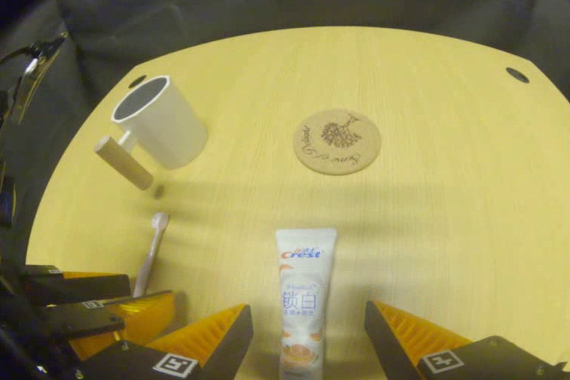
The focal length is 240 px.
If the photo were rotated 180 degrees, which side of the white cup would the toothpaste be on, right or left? left
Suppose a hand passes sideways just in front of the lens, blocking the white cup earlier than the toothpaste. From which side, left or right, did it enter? left
